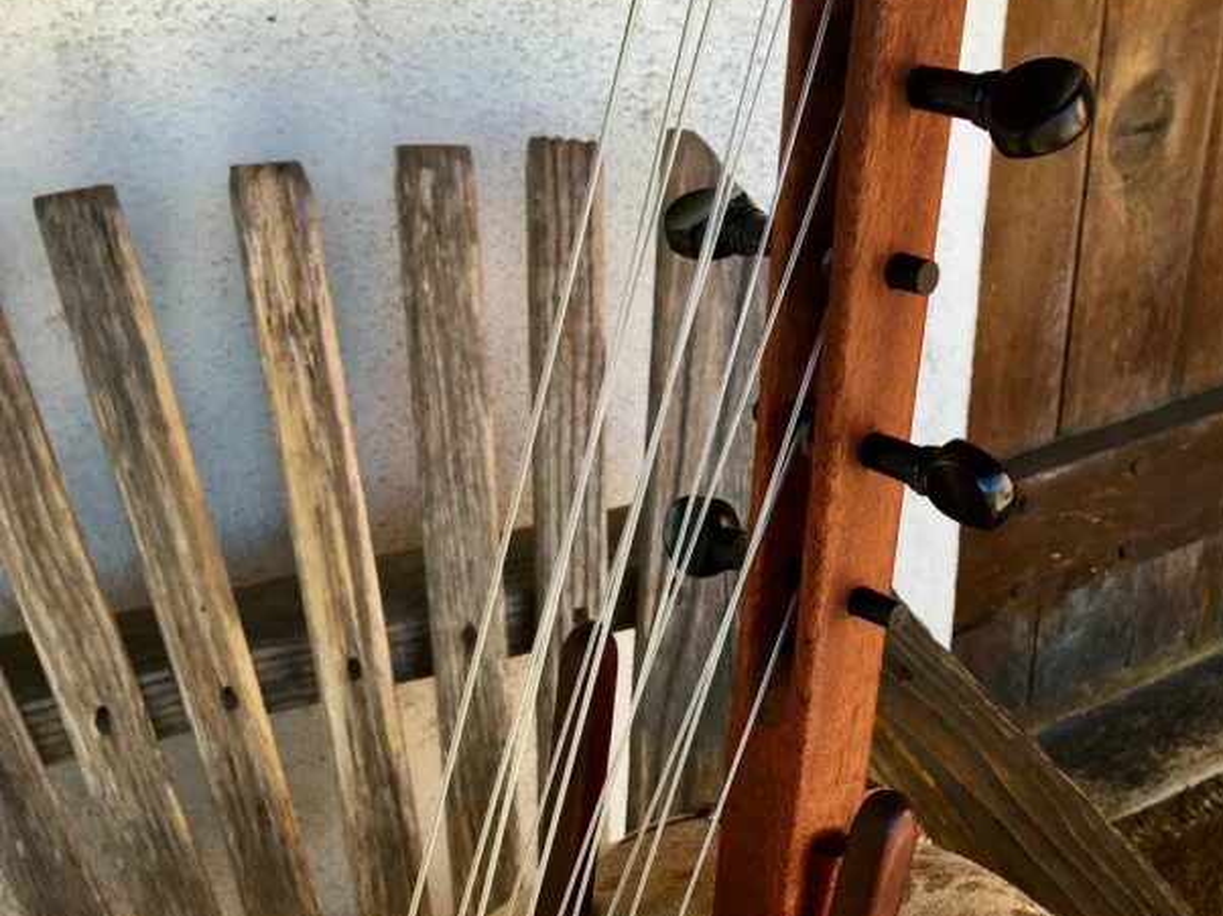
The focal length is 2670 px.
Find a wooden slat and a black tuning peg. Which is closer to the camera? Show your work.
Wooden slat: at (204, 650), depth ≈ 103.8 cm
Black tuning peg: at (1014, 102), depth ≈ 66.5 cm
Compare the depths: 66.5 < 103.8
Closer: black tuning peg
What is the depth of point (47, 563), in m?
0.99
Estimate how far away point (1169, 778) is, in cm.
165.1
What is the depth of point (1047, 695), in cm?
164.8
